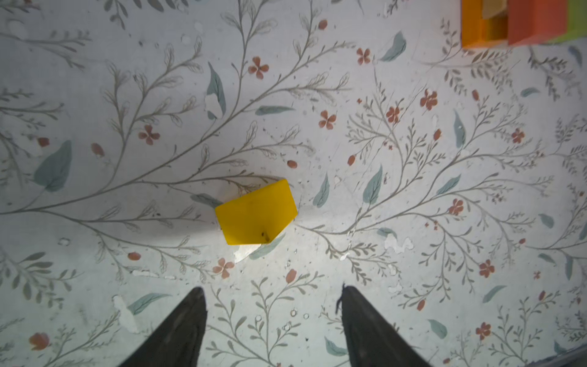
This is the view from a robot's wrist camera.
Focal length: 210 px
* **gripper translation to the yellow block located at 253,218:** left by 13 millimetres, up by 9 millimetres and forward by 46 millimetres
